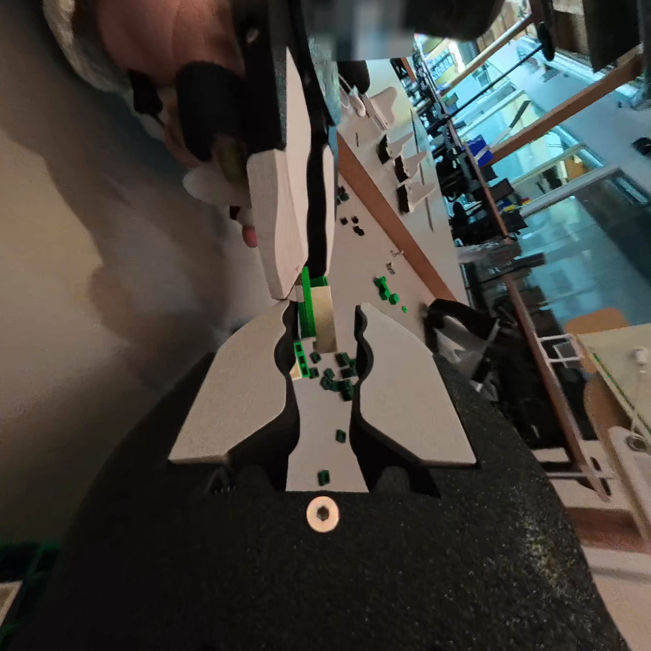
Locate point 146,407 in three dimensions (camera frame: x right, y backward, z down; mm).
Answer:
(-81, -124, 37)

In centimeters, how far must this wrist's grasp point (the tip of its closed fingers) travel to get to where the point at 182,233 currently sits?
10.3

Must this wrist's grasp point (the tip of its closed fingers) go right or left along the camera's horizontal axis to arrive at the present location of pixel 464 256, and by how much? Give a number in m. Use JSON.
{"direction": "right", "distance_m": 1.517}

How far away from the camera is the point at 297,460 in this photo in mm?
175

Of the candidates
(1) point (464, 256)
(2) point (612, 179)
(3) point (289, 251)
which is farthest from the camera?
(2) point (612, 179)

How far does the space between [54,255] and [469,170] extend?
3746 mm

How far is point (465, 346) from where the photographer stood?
0.439 meters

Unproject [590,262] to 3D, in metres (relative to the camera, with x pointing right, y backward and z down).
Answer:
(3.757, -3.877, -0.893)

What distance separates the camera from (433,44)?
16.068 ft

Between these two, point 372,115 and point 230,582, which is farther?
point 372,115

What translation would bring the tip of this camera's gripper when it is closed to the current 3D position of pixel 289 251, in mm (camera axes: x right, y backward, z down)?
(-15, 30, -21)

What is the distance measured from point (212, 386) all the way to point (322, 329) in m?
0.056

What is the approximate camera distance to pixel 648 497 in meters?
0.207

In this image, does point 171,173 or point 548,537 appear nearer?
point 548,537

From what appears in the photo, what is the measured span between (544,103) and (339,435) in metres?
6.770

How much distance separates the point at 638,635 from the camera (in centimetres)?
204.4

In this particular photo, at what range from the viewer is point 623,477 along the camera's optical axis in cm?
22.6

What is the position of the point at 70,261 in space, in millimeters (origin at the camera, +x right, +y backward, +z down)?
(-113, -121, -28)

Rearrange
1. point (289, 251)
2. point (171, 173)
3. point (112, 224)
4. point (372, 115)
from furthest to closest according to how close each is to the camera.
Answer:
point (372, 115) → point (171, 173) → point (112, 224) → point (289, 251)

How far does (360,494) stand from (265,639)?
24mm

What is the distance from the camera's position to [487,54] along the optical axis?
15.285 ft

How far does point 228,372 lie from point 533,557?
3.17 inches

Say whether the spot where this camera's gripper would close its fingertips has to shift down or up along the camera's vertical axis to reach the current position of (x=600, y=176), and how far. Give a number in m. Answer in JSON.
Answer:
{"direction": "up", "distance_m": 2.314}

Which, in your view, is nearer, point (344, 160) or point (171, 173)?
point (171, 173)

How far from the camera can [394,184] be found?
1.598ft

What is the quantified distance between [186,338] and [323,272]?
8.3 centimetres

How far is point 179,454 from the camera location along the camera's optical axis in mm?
63
